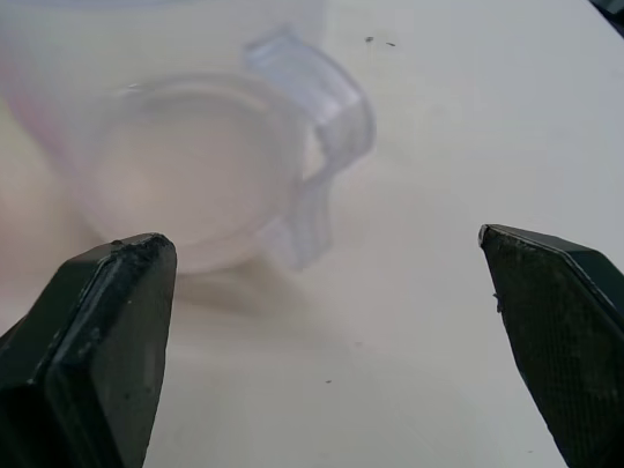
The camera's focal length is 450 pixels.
**the depth at pixel (61, 343) (millimetres)? Format: JSON**
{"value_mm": 56}

**Looking at this photo, what's the depth of pixel (530, 384) (millimetres)? Format: JSON**
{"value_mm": 81}

**How far does pixel (558, 402) lie from the point of view of this shot (millimetres)? Format: JSON**
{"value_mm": 72}

**Distance from pixel (550, 302) to pixel (530, 384) (millimetres)? Format: JSON**
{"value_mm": 17}

